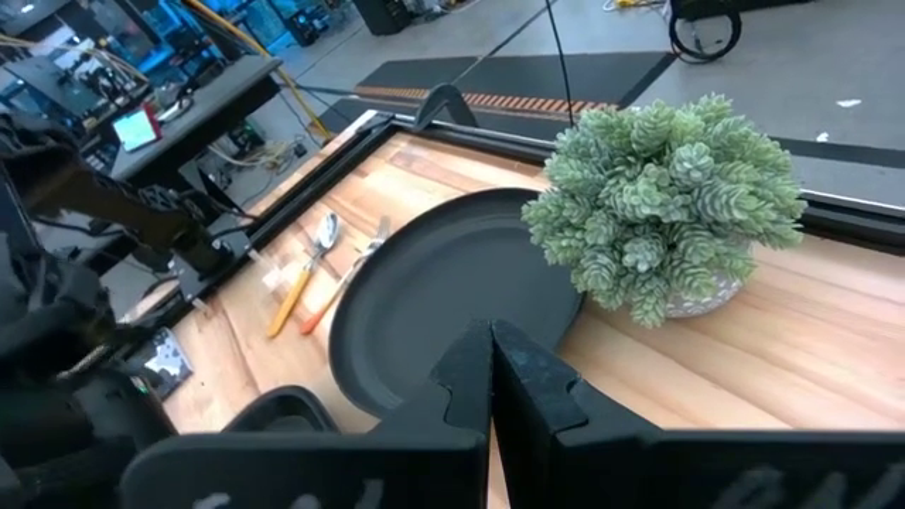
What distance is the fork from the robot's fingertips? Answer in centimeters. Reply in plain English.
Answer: It's 44.5 centimetres.
